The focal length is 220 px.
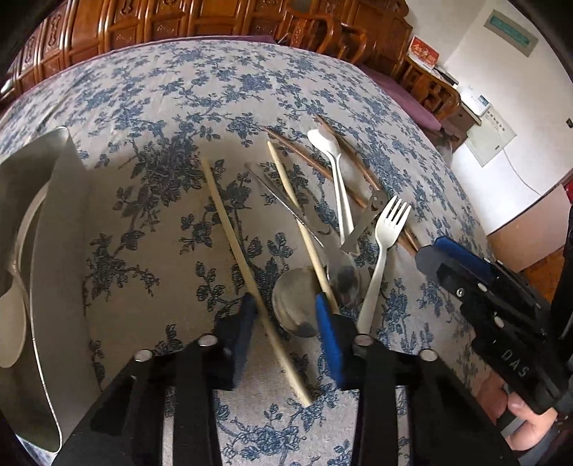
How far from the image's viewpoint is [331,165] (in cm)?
20.6

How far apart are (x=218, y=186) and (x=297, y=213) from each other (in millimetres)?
64

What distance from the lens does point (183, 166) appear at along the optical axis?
0.518 ft

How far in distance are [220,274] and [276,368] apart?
67 mm

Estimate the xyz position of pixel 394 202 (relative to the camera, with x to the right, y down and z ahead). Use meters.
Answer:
(0.110, -0.042, 0.204)

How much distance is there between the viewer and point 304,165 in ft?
0.640

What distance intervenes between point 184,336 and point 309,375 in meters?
0.079

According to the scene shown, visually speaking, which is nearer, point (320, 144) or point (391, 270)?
point (391, 270)

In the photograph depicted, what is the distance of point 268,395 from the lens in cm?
10.8

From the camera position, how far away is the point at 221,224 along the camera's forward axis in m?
0.146

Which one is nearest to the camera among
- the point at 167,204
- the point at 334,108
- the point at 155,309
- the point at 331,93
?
the point at 155,309

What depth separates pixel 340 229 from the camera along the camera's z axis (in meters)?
0.171

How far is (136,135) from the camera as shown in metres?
0.158

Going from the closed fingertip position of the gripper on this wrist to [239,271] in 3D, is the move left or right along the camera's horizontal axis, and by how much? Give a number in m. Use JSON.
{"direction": "left", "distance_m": 0.029}

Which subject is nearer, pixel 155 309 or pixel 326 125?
pixel 155 309

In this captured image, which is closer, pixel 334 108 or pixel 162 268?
pixel 162 268

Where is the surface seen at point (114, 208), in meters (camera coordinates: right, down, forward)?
(-0.128, -0.027, 0.126)

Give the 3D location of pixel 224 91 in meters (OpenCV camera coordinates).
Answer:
(-0.077, -0.190, 0.220)

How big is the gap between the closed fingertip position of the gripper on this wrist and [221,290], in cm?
4.0

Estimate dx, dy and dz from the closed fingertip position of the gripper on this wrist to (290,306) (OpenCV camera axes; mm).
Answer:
(3, 2, -5)

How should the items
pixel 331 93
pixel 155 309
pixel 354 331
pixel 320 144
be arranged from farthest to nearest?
pixel 331 93
pixel 320 144
pixel 155 309
pixel 354 331

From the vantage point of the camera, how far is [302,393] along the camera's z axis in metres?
0.112

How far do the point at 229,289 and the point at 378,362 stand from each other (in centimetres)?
9.5

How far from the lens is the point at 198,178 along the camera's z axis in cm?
15.7

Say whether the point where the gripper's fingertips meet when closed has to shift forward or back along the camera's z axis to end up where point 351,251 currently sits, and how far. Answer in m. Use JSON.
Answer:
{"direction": "forward", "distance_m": 0.031}

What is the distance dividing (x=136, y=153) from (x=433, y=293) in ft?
1.002

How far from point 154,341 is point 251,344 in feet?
0.192
